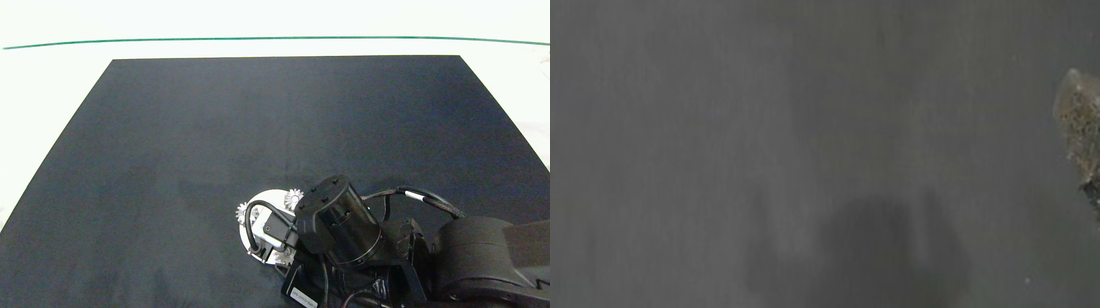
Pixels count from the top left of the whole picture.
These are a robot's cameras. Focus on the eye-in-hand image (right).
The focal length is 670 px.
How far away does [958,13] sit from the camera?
0.44 metres

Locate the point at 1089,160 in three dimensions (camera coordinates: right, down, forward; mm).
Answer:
(45, 1, 122)

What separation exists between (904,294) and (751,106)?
0.16 meters

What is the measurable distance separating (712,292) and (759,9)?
0.19 metres

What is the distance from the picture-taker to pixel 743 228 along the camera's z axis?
0.45 metres

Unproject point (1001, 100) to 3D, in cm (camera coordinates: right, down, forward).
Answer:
(11.0, -3.5, 43.9)

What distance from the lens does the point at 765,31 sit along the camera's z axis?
0.45 metres

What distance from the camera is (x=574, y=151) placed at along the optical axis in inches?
17.94

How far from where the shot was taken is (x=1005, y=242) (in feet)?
1.44

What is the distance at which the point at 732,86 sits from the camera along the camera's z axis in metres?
0.45

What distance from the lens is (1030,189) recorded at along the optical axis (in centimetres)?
43.8

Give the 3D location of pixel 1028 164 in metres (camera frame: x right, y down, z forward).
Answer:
(0.125, 0.006, 0.438)

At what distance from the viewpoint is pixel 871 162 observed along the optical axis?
1.456ft

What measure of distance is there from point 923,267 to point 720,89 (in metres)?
0.17

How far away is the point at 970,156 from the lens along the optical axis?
44.0 centimetres

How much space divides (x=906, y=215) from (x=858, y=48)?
0.11 m

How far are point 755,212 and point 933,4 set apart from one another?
0.18 metres
